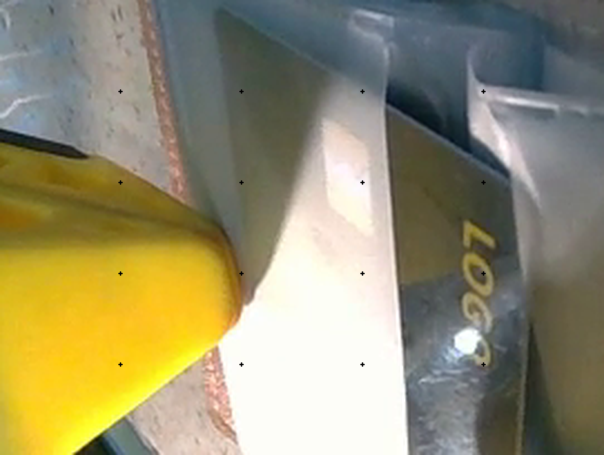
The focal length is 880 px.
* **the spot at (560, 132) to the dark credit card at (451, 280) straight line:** 0.02 m
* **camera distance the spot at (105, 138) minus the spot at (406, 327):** 0.11 m
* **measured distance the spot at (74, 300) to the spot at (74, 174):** 0.03 m
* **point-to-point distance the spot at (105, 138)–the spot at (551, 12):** 0.15 m
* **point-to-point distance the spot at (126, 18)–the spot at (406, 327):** 0.09 m
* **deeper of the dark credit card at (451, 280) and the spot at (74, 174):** the spot at (74, 174)
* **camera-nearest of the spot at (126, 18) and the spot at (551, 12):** the spot at (551, 12)
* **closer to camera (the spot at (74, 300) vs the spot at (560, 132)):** the spot at (560, 132)
